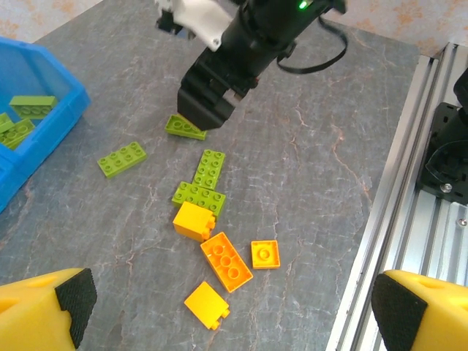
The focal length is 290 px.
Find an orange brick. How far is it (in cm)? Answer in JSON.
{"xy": [227, 262], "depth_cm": 33.2}
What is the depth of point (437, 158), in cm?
42.5
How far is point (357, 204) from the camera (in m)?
0.397
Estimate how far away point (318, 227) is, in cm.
37.7
